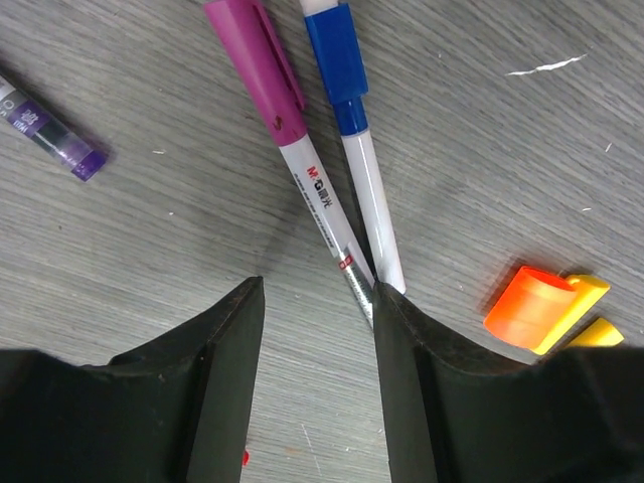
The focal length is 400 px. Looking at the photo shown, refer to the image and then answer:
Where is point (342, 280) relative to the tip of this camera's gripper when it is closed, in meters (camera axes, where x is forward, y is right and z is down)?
(0.010, 0.010, -0.002)

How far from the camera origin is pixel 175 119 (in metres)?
0.122

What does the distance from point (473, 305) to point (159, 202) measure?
0.441 feet

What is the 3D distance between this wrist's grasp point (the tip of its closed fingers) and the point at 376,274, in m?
0.024

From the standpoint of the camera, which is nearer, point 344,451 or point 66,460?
point 66,460

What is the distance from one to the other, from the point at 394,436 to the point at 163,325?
10.4 cm

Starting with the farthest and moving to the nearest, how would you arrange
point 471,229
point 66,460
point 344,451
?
point 344,451 > point 471,229 > point 66,460

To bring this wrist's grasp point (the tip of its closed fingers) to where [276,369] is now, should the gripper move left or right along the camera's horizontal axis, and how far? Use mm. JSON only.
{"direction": "left", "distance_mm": 19}

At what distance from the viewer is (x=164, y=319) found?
160mm

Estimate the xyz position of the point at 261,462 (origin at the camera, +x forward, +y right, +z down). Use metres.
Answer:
(0.216, -0.034, 0.121)

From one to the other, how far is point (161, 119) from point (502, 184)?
0.120 m

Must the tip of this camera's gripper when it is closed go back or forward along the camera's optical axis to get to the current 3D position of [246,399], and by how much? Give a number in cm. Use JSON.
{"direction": "back", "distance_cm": 3.3}

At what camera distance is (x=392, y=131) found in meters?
0.131

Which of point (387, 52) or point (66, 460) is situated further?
point (387, 52)

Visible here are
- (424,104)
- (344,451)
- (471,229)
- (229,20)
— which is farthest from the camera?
(344,451)

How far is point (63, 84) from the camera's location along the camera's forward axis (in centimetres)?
11.4

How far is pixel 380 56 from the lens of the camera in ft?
0.390

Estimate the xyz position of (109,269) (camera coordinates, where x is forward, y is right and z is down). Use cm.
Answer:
(14.6, -8.0, 1.0)

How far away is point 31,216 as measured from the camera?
0.437 feet

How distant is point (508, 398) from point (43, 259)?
0.156 m

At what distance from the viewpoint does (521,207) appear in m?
0.150

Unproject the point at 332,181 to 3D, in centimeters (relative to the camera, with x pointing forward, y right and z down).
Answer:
(13.8, 0.3, -2.1)

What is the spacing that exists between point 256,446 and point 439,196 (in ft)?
0.528

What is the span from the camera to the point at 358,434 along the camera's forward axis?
212 millimetres

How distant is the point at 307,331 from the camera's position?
0.561 feet

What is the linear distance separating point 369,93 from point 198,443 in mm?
106
